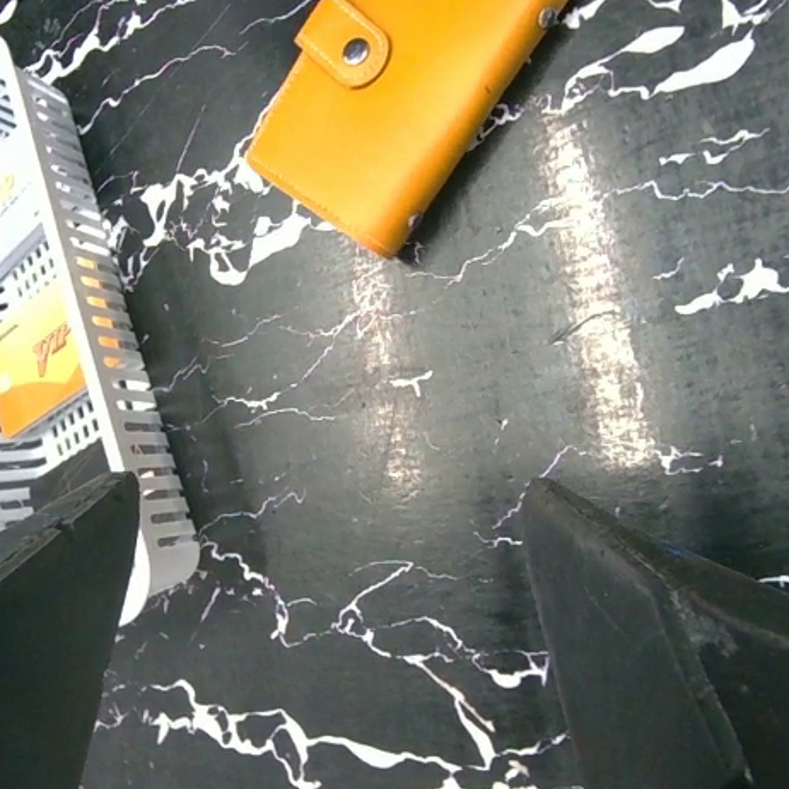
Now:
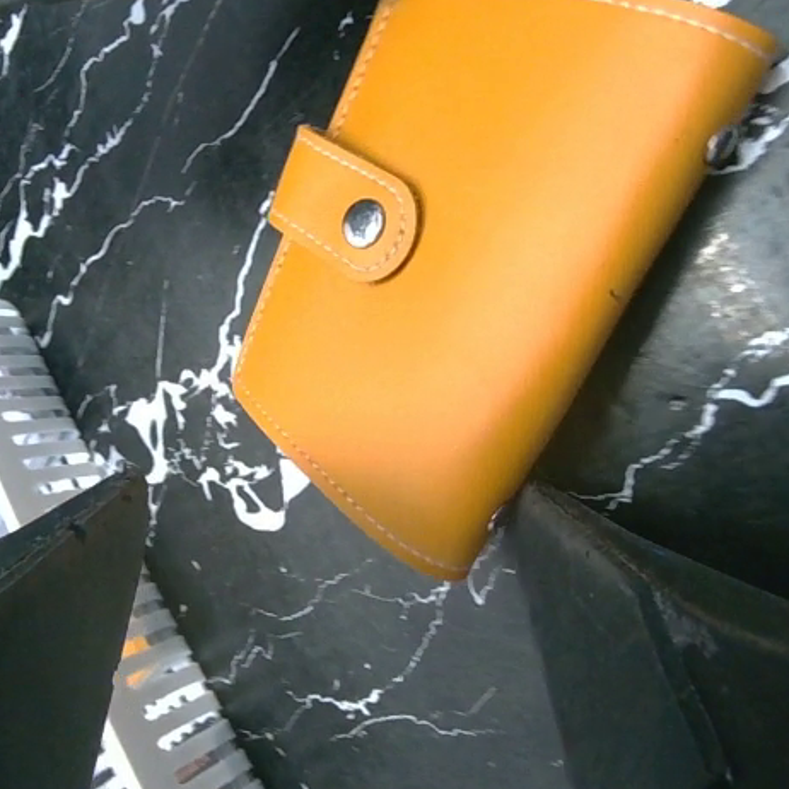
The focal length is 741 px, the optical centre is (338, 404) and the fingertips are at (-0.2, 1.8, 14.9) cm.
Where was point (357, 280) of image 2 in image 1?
[346, 85]
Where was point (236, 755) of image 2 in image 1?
[162, 440]
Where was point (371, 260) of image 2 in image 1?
[356, 74]
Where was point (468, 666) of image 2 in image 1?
[342, 375]
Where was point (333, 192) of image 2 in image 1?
[340, 31]
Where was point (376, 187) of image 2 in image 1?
[367, 32]
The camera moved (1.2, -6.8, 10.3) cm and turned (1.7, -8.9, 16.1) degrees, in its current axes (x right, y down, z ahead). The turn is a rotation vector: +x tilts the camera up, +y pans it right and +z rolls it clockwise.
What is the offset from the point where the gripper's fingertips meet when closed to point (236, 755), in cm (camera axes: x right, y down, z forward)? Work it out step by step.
In image 1: (162, 440)
Lens distortion: small
With the camera's turn undone = (162, 440) rotated by (-1.7, 8.9, -16.1) degrees = (298, 491)
Parallax in y = 491 - 755 = -264 px
Pixels from centre = 491 - 404 = 87 px
Depth = (focal length · move down - pixels from centre · move ahead) / parallax = (741 · (-6.8) - 87 · 10.3) / (-264) = (-5038.8 - 896.1) / (-264) = -5934.9 / (-264) = 22.5 cm
Right of the camera = (x - centre x) · depth / focal length = (236 - 338) · 22.5 / 741 = -3.1 cm
Down from the camera = (y - centre y) · depth / focal length = (755 - 404) · 22.5 / 741 = 10.7 cm
From the fingertips = (right, down, depth) - fingertips = (-3.1, 10.7, 22.5) - (-0.2, 1.8, 14.9) = (-2.9, 8.9, 7.6) cm
Is that point where the fingertips would close? no
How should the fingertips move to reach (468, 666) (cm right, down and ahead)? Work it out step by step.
In image 1: (342, 375)
Lens distortion: small
With the camera's turn undone = (342, 375) rotated by (-1.7, 8.9, -16.1) degrees = (451, 380)
Parallax in y = 380 - 666 = -286 px
Pixels from centre = 380 - 404 = -24 px
Depth = (focal length · move down - pixels from centre · move ahead) / parallax = (741 · (-6.8) - (-24) · 10.3) / (-286) = (-5038.8 - (-247.2)) / (-286) = -4791.6 / (-286) = 16.8 cm
Right of the camera = (x - centre x) · depth / focal length = (468 - 338) · 16.8 / 741 = 2.9 cm
Down from the camera = (y - centre y) · depth / focal length = (666 - 404) · 16.8 / 741 = 5.9 cm
From the fingertips = (right, down, depth) - fingertips = (2.9, 5.9, 16.8) - (-0.2, 1.8, 14.9) = (3.1, 4.1, 1.9) cm
Is that point where the fingertips would close? no
